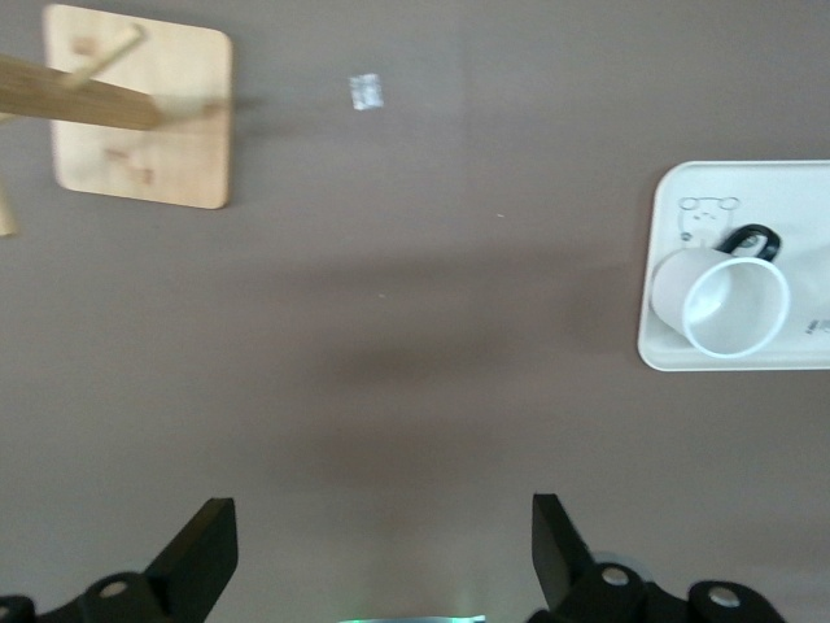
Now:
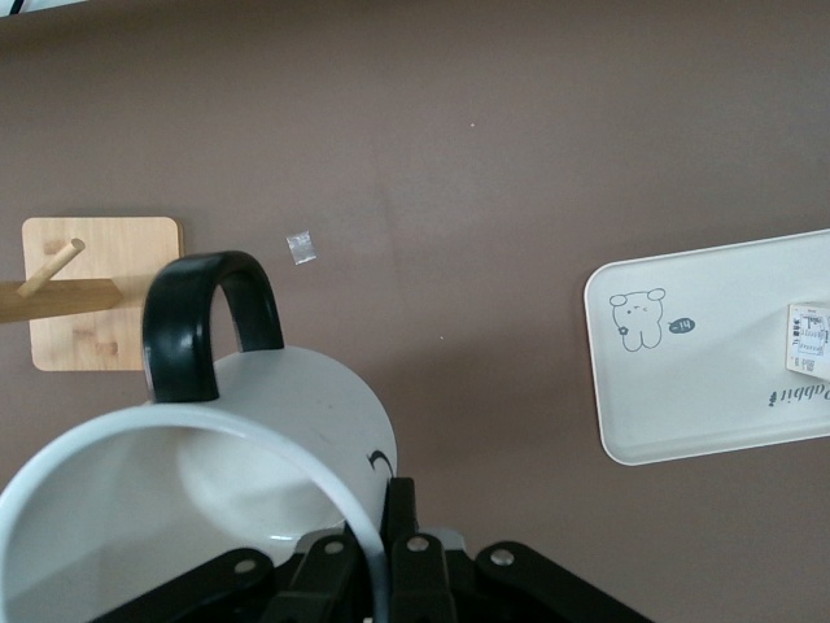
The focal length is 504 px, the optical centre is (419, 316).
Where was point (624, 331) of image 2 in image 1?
[687, 237]
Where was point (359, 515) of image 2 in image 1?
moved
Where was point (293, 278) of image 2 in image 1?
[351, 126]
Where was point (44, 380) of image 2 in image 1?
[70, 200]
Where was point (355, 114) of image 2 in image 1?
out of view
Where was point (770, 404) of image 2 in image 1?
[808, 331]
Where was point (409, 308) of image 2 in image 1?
[471, 178]
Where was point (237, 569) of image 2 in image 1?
on the gripper
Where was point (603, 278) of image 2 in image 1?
[680, 177]
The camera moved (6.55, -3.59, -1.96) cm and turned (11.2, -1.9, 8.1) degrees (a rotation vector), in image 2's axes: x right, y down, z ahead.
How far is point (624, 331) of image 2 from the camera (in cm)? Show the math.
Same point in image 1: (687, 237)
Lens distortion: small
Without the rotation = (687, 237) rotated by (-11.2, 1.9, -8.1) degrees = (697, 297)
Disparity in x = 697 − 624 = 73 px
Pixels from centre = 697 − 419 = 278 px
Depth = (focal length × move right − pixels from centre × move ahead) / disparity = (504 × 6.55 − 278 × (-1.96)) / 73 = (3301.2 − (-544.88)) / 73 = 3846.08 / 73 = 52.7 cm
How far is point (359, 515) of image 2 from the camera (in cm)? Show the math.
Same point in image 1: it moved, so can't triangulate
Estimated depth ≈ 11.8 cm
